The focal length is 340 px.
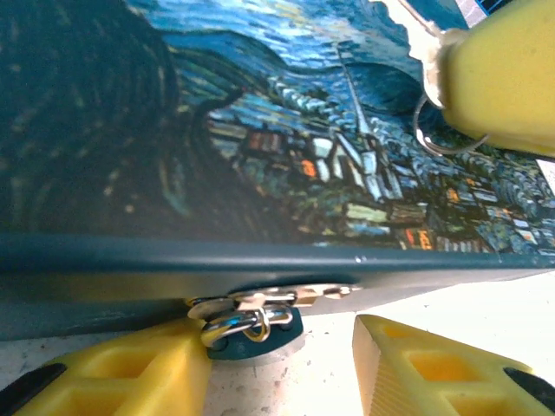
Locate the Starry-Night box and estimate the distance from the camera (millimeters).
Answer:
(260, 130), 53 millimeters

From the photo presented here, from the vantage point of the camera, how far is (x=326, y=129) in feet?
0.197

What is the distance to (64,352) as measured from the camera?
88 millimetres

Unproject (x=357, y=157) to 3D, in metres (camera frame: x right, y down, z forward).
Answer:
(0.014, -0.009, 0.061)

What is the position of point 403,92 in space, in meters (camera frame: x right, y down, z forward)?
(0.029, -0.026, 0.076)

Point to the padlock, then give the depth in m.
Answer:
(247, 325), 0.072 m

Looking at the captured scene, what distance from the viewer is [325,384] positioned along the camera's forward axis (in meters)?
0.120

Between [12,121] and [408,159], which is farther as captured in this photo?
[408,159]

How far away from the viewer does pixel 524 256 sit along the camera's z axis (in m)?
0.077

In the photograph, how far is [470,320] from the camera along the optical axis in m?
0.175

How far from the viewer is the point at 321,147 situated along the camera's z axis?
0.057 meters

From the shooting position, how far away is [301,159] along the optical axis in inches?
2.14

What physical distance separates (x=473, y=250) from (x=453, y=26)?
8.6 cm

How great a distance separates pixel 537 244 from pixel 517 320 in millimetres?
150

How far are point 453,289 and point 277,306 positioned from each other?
145 millimetres

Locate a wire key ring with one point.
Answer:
(431, 130)

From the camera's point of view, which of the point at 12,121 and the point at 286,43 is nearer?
the point at 12,121

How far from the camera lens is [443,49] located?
60 mm

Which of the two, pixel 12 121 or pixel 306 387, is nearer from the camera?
pixel 12 121
